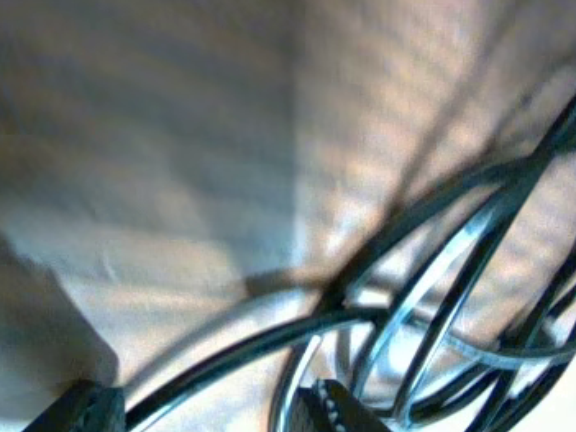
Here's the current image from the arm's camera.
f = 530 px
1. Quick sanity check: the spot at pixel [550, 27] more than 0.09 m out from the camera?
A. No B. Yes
B
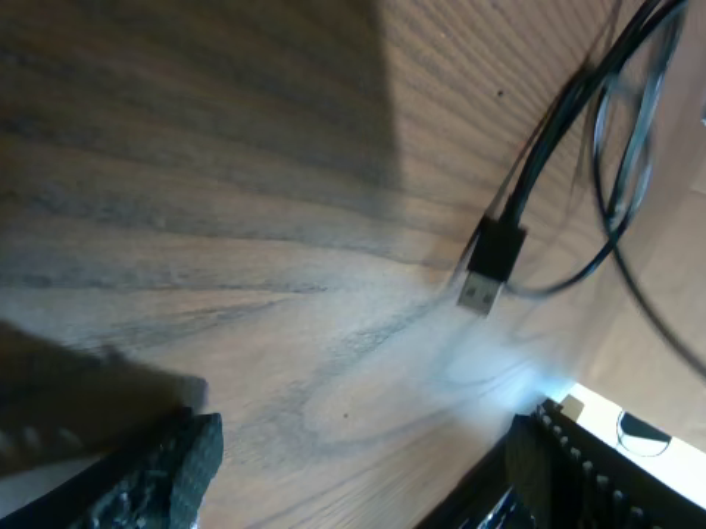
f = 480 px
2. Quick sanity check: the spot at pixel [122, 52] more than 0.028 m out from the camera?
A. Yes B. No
A
